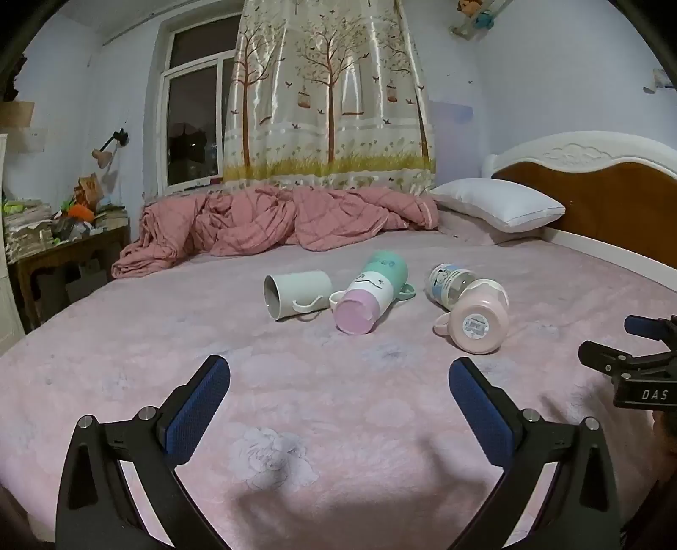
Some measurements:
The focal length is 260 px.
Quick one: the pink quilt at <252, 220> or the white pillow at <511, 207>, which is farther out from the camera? The pink quilt
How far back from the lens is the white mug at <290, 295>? 44 cm
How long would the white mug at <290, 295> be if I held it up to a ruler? 13 cm
